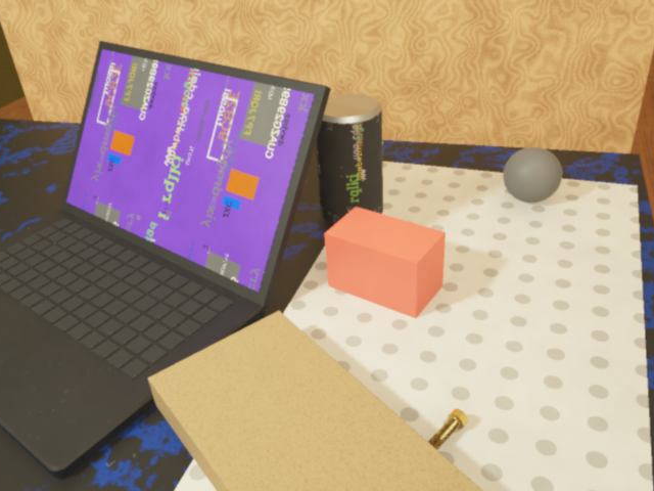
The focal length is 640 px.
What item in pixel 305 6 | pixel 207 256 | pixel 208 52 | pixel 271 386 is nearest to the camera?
pixel 271 386

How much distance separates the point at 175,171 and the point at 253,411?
0.918 ft

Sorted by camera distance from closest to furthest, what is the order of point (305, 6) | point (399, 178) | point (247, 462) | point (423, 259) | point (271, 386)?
point (247, 462)
point (271, 386)
point (423, 259)
point (399, 178)
point (305, 6)

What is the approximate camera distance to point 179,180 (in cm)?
61.1

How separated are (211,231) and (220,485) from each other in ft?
0.829

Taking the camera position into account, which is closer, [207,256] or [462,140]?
[207,256]

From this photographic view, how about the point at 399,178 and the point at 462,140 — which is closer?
the point at 399,178

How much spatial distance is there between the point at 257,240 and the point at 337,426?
197 mm

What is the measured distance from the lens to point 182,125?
0.612 metres

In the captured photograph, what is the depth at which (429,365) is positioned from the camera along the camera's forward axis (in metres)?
0.496

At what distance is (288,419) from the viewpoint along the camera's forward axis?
16.55 inches

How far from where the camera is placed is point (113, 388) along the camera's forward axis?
477mm

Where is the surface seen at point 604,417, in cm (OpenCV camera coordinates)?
(18.8, 11.7, 44.7)

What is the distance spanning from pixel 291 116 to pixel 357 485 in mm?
303

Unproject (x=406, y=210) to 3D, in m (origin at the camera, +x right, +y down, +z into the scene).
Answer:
(0.084, -0.037, 0.684)

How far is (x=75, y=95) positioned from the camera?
107.6cm

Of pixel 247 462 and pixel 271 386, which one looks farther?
pixel 271 386

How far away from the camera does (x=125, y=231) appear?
651 mm

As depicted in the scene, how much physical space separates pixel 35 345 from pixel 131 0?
62.4 cm

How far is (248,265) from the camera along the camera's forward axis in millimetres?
558

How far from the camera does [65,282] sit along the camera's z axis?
1.941ft

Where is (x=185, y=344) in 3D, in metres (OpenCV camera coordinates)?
(-0.115, 0.080, 0.514)

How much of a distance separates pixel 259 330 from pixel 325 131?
8.35 inches
